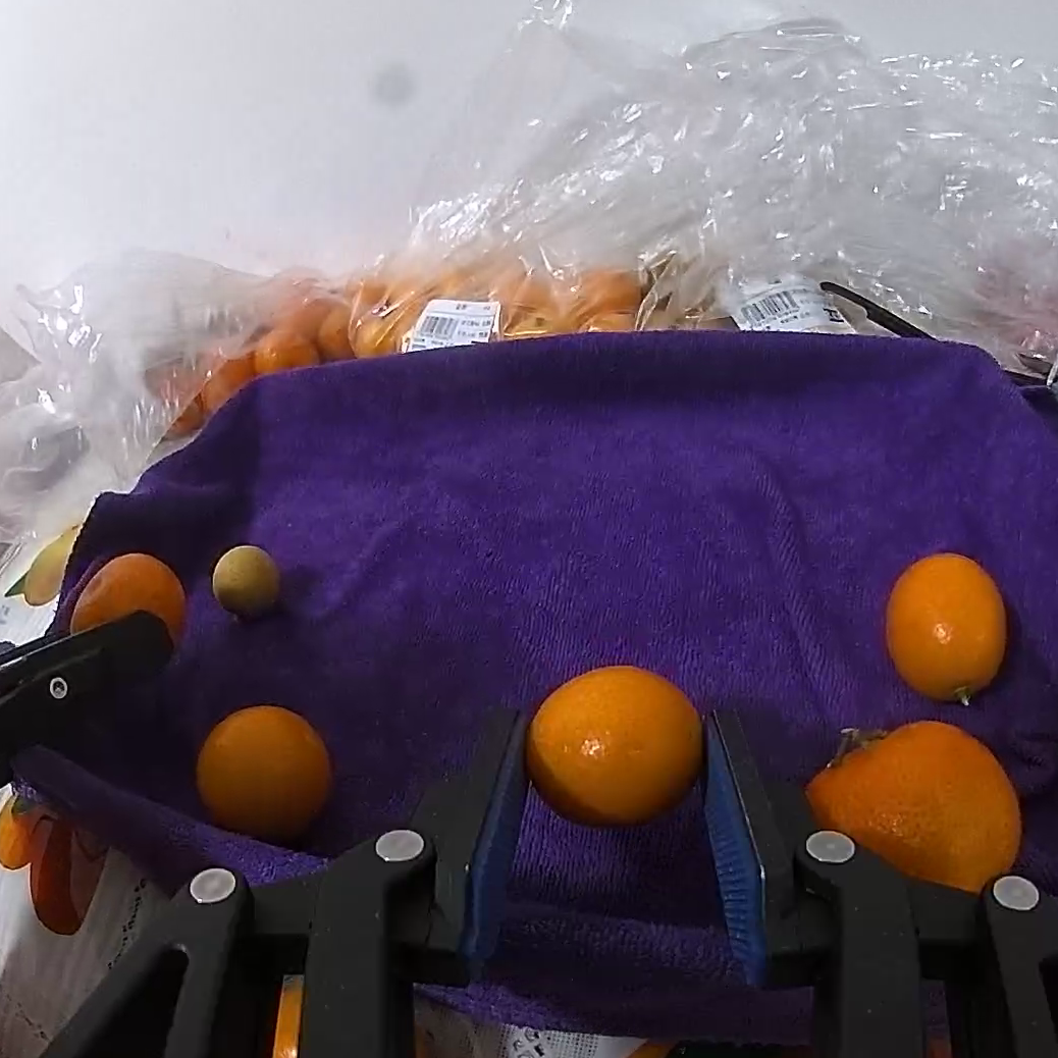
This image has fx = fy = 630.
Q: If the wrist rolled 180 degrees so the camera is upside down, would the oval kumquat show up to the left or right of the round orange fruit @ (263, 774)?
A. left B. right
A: A.
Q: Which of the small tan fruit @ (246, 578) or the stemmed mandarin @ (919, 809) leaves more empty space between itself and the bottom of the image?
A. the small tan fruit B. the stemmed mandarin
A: A.
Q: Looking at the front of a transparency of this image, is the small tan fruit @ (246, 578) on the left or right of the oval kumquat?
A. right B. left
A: B.
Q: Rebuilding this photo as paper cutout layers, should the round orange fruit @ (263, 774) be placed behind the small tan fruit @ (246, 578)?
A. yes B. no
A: B.
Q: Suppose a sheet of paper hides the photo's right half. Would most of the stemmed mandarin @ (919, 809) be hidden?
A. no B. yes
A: B.
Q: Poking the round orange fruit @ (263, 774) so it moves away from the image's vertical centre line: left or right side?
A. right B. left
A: A.
